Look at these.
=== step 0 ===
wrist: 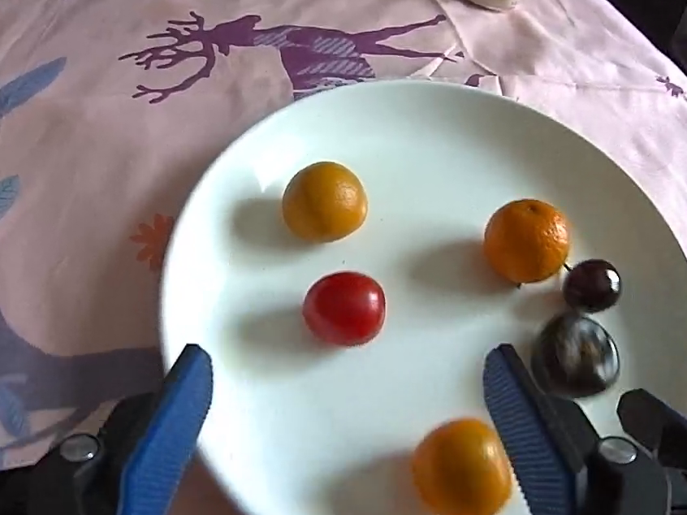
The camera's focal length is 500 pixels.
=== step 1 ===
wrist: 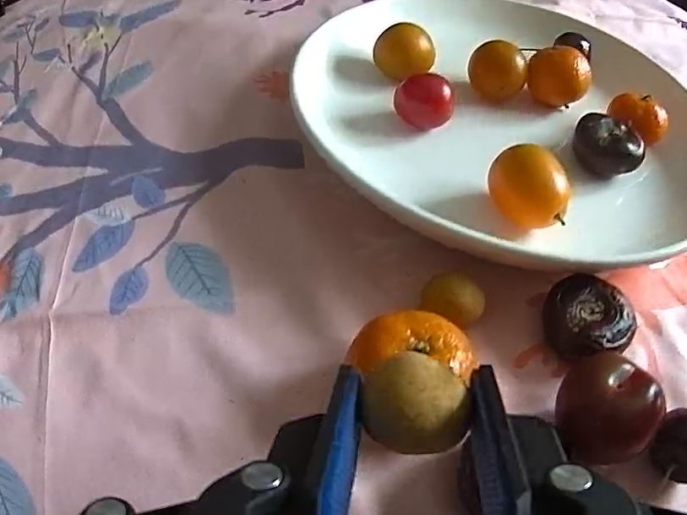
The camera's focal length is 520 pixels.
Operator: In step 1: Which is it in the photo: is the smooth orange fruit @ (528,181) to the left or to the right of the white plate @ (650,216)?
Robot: left
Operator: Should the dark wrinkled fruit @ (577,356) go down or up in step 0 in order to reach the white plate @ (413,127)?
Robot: up
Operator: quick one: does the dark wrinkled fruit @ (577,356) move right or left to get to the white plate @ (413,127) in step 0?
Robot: left
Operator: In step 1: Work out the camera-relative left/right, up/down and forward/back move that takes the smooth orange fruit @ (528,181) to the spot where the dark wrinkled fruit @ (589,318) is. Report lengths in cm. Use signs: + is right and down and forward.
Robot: (2, 6, -2)
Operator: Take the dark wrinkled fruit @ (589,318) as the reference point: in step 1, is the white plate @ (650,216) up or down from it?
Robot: up
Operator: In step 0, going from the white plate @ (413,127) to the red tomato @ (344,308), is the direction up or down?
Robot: down
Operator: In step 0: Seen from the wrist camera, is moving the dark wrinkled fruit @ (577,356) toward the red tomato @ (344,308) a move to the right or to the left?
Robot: left
